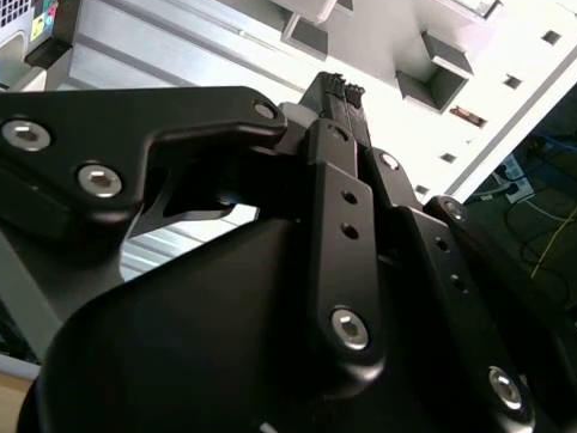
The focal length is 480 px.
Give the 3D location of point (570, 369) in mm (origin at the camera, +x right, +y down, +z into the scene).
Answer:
(55, 30, 93)

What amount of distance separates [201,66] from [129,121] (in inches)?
11.38

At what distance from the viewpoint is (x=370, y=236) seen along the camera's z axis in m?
0.094

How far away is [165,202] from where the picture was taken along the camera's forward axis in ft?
0.346

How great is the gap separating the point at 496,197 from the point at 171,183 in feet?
4.893

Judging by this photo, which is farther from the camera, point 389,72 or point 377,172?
point 389,72

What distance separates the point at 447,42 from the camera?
1.083 ft

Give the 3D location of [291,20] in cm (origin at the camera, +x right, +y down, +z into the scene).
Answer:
(0.2, -12.2, 29.1)

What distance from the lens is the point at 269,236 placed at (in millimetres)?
92

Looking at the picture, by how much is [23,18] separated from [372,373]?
0.306 m

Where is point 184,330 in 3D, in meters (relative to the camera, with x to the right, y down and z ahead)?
(-0.014, 0.016, 0.067)

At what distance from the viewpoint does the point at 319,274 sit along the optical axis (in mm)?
77

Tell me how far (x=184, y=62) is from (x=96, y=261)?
0.311 m

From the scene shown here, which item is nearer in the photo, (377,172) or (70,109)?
(70,109)

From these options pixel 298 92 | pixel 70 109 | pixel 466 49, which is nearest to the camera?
pixel 70 109

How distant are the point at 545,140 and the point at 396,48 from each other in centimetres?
112.7

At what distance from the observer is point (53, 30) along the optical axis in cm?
32.8

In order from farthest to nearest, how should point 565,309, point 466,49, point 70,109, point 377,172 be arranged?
point 565,309
point 466,49
point 377,172
point 70,109

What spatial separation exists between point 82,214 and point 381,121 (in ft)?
1.113

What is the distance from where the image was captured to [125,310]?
0.065 meters

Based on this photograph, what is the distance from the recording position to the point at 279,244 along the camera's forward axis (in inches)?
3.58

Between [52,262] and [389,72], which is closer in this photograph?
[52,262]

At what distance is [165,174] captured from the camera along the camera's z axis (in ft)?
0.328
